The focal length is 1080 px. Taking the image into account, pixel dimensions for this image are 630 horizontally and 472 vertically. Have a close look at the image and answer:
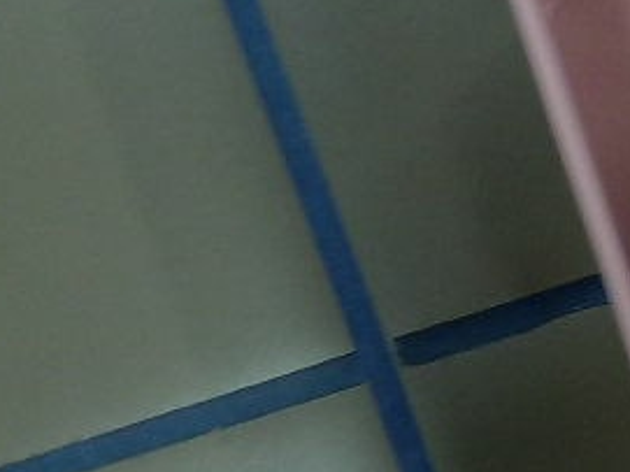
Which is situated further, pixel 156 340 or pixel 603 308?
pixel 156 340

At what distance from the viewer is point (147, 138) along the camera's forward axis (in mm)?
348

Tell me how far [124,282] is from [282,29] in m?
0.09

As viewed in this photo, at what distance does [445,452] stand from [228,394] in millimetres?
71

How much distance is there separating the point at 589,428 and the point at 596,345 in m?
0.03

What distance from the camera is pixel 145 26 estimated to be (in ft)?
1.14

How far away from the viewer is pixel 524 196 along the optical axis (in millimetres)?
323

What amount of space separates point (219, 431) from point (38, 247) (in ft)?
0.27

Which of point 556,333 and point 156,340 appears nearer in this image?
point 556,333

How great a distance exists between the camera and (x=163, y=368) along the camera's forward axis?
0.35 m

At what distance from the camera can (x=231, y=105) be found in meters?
0.34

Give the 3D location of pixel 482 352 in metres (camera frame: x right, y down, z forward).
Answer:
(0.051, 0.036, 0.328)

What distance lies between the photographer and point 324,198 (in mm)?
337

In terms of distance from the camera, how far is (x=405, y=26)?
1.083ft

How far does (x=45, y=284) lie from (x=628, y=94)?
0.19 m

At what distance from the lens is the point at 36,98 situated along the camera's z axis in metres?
0.35

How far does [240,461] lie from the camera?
346mm

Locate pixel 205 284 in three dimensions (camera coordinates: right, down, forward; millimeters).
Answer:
(-34, 16, 345)

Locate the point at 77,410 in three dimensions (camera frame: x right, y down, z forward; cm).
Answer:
(-7.6, 5.7, 35.6)

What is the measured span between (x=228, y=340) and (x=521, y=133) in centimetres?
11.2
